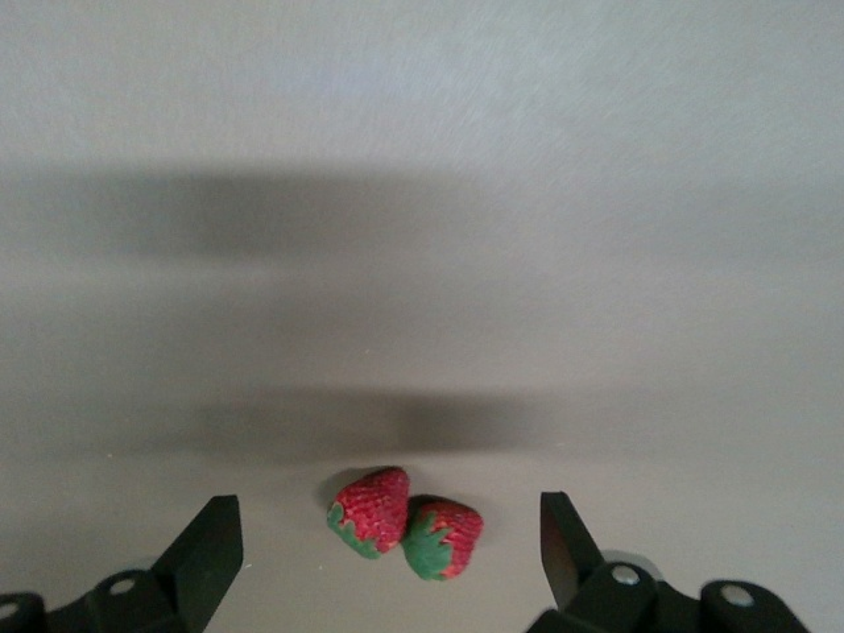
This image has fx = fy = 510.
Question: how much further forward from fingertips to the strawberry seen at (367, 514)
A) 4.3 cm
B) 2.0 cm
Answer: A

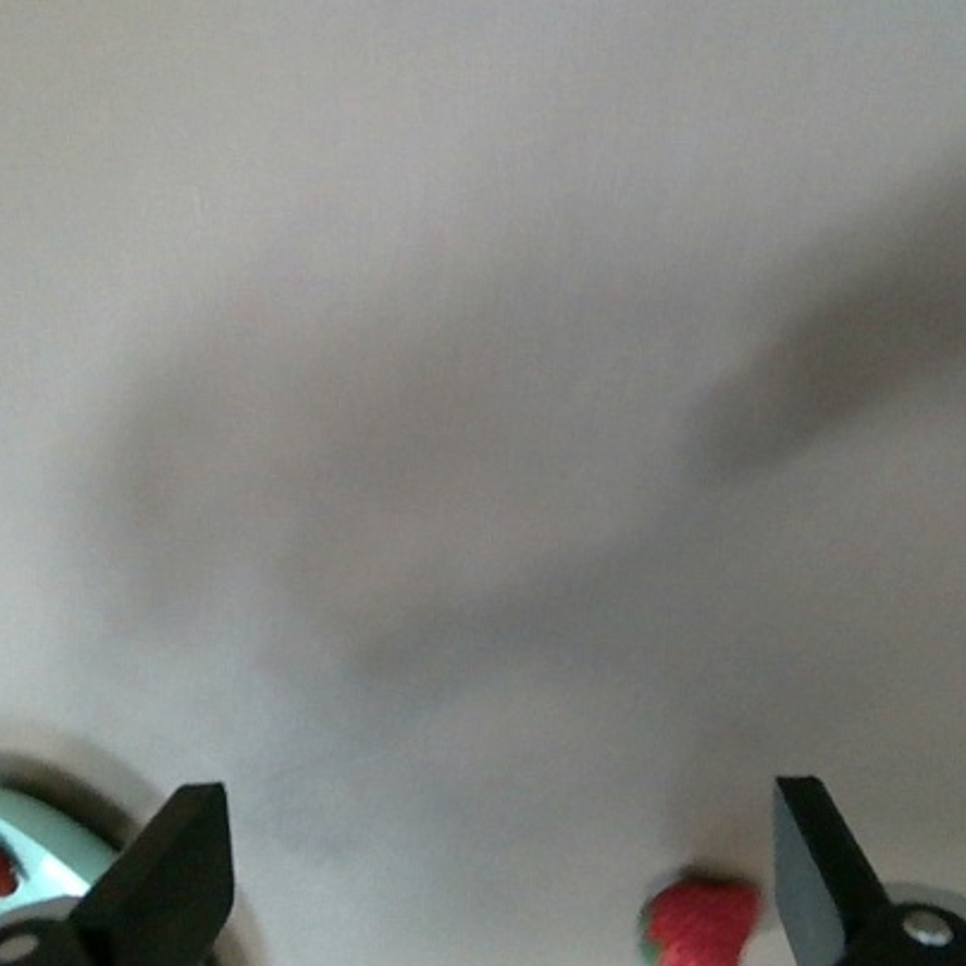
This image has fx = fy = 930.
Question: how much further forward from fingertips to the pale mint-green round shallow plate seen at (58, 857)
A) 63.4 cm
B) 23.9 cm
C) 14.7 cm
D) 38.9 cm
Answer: B

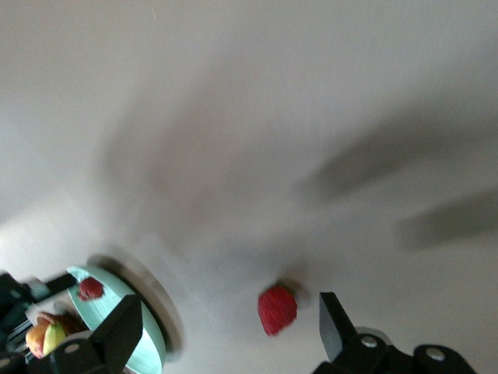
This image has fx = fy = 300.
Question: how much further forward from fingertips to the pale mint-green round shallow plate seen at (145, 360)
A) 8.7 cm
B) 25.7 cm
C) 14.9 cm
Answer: B

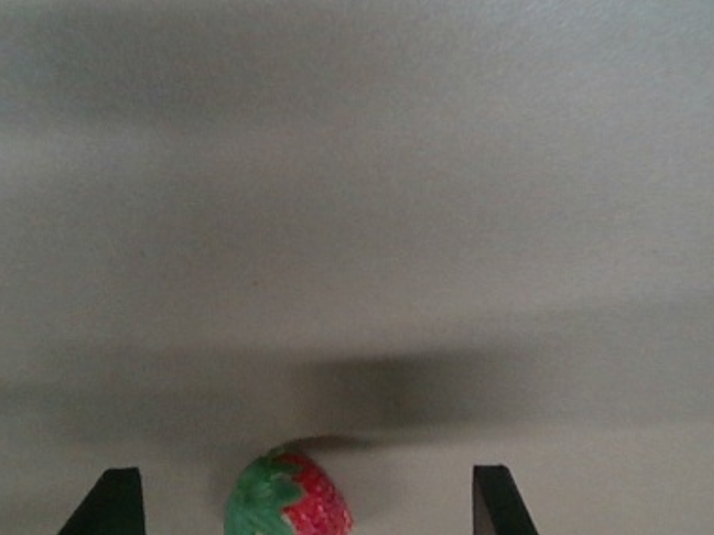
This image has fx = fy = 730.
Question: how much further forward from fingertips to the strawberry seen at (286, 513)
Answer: 1.9 cm.

